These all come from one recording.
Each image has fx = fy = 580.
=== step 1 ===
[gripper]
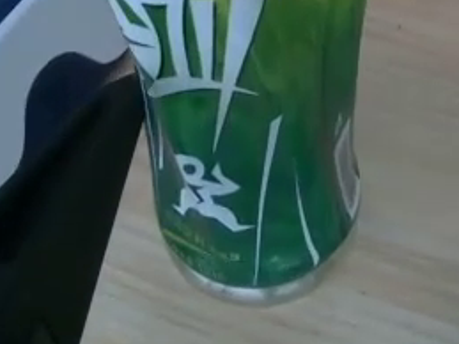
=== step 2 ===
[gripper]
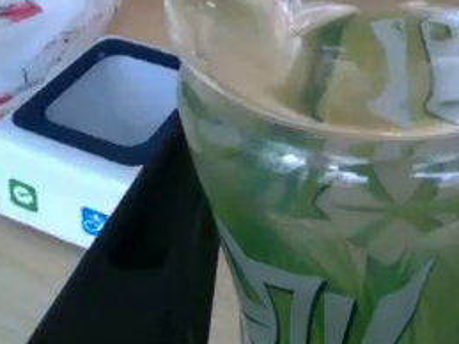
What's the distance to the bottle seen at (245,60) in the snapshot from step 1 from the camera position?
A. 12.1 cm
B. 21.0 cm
A
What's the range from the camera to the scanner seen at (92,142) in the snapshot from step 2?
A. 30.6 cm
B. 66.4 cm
A
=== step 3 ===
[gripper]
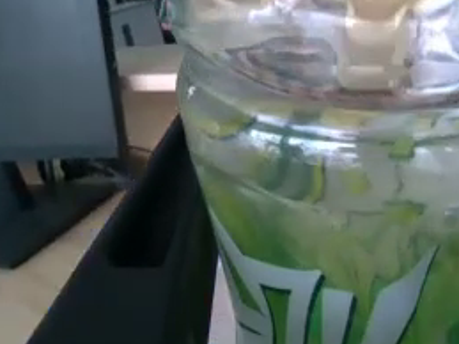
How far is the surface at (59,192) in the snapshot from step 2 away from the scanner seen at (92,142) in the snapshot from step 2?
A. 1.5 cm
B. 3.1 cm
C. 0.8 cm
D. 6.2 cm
B
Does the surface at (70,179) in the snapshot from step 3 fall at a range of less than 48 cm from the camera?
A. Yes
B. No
B
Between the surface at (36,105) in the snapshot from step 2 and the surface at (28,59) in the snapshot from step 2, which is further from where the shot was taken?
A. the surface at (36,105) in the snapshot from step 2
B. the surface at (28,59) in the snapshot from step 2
B
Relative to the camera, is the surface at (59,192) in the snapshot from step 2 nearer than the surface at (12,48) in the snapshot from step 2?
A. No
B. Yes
B
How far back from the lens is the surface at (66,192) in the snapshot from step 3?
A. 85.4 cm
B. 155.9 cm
A
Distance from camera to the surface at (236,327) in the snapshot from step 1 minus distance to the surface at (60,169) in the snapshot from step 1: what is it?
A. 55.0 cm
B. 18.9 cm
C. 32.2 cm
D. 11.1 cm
D
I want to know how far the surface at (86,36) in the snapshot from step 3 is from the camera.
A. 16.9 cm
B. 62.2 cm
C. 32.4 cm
B
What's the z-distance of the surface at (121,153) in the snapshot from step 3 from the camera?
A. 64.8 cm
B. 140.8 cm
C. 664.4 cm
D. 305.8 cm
A
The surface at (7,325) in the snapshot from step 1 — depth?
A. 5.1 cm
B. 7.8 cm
B
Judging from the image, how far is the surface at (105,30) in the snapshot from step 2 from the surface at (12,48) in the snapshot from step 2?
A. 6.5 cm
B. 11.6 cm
B
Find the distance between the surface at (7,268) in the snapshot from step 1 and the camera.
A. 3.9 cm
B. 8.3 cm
B
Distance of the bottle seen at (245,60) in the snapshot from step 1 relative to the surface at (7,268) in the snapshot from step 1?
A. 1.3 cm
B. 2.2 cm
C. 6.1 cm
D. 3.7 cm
C
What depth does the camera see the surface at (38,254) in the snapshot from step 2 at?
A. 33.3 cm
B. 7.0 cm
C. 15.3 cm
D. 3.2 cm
A
